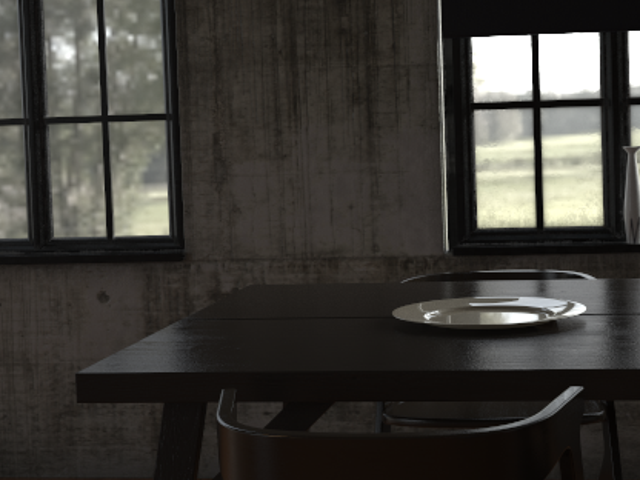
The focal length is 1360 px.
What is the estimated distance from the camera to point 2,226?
6.28m

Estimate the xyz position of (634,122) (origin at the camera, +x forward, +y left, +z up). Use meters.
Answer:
(5.69, -1.33, 0.50)

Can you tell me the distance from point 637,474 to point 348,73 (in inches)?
82.5

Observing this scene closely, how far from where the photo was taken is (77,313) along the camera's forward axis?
6.14 m

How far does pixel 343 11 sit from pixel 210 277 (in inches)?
51.0

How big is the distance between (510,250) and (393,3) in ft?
3.79

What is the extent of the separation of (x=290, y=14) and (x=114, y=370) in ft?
9.75

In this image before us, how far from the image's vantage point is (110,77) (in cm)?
612

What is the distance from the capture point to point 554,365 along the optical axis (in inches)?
117

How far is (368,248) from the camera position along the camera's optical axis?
5.86 metres

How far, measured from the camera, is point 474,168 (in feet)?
19.2

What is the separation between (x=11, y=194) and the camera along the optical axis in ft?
20.5

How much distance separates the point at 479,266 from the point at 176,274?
1332mm

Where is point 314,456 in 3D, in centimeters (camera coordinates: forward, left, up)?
(248, 1, -39)

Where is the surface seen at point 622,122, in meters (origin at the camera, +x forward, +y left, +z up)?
(5.68, -1.28, 0.50)

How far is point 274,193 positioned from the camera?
5919 mm

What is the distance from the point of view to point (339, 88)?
5.82 metres

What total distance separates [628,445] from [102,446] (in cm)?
231
